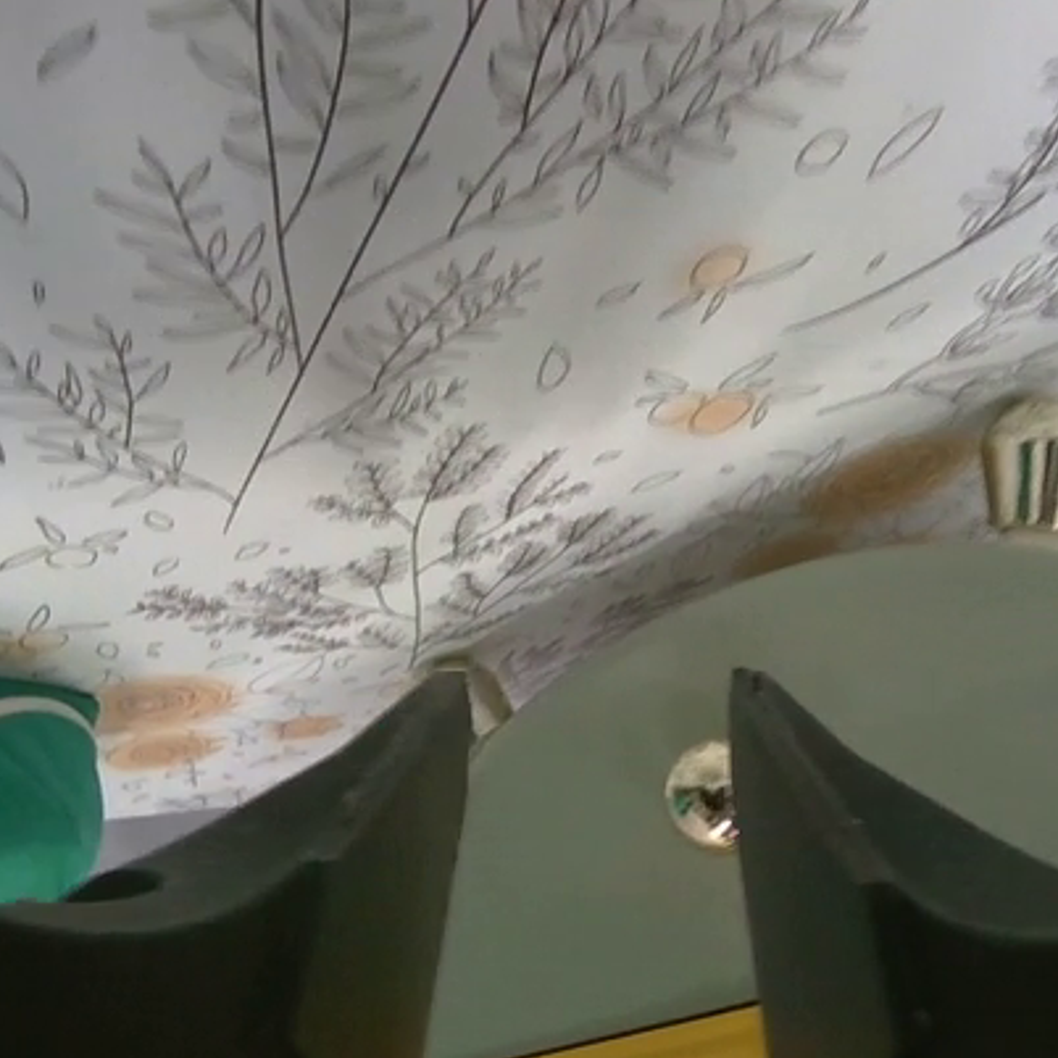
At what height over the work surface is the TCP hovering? The drop is 4.7 cm.
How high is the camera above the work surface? It's 8.5 cm up.
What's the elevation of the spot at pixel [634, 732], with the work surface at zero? Its height is 4.4 cm.
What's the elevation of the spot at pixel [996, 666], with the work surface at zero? Its height is 5.3 cm.
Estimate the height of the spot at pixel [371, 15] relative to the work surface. It's 0.0 cm up.
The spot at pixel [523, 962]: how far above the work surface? Its height is 7.9 cm.
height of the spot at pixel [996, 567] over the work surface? It's 3.5 cm up.
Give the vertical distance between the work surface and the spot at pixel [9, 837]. It's 3.7 cm up.
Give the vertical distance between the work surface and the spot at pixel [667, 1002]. Its height is 9.2 cm.
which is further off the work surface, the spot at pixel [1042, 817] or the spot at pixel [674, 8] The spot at pixel [1042, 817] is higher.
